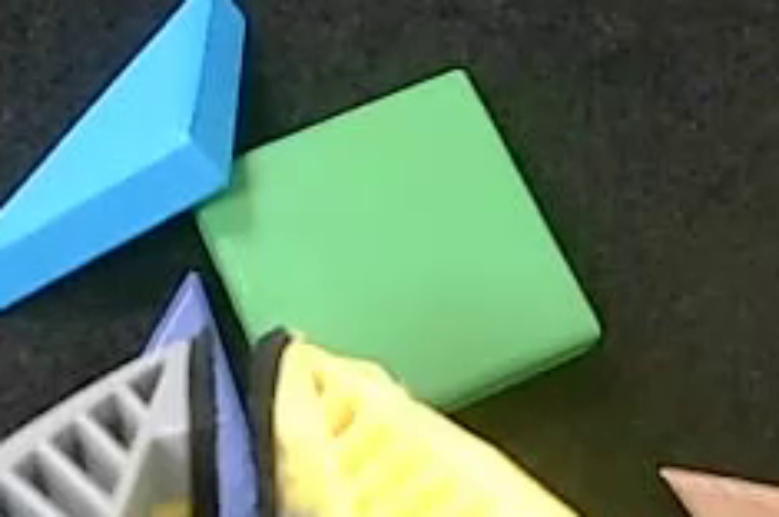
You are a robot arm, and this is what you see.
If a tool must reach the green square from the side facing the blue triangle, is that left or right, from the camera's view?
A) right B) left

B

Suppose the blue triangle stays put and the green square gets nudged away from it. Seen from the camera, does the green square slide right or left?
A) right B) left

A

